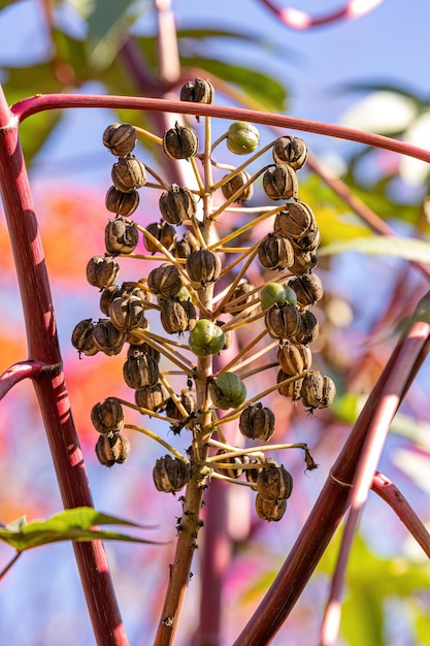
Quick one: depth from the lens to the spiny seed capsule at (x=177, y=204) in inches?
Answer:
25 inches
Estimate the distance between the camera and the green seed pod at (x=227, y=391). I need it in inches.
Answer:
24 inches
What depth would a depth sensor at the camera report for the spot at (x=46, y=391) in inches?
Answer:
25 inches
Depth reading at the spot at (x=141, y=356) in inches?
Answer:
25 inches
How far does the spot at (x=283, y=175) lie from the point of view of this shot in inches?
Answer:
25 inches
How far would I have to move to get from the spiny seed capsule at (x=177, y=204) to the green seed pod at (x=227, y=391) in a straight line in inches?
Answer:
3 inches
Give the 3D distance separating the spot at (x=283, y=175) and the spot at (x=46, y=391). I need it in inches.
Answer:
6 inches
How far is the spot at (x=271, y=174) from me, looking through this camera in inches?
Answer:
25 inches
